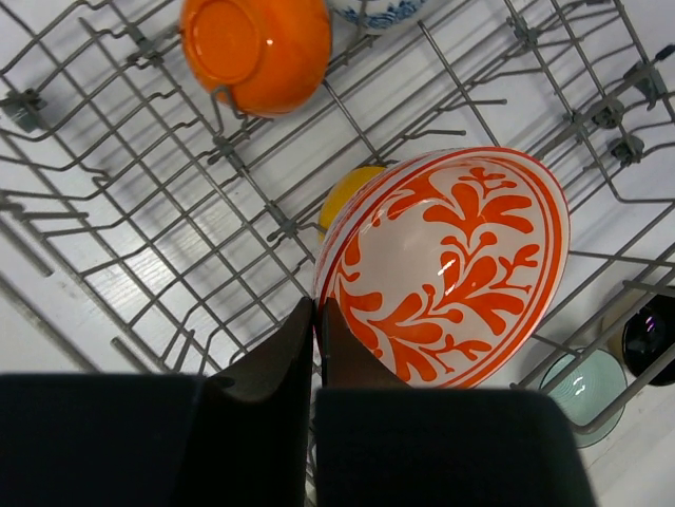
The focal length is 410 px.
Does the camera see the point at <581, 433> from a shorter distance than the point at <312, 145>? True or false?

True.

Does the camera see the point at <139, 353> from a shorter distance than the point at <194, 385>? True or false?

False.

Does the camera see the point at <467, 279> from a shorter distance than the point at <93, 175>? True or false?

True.

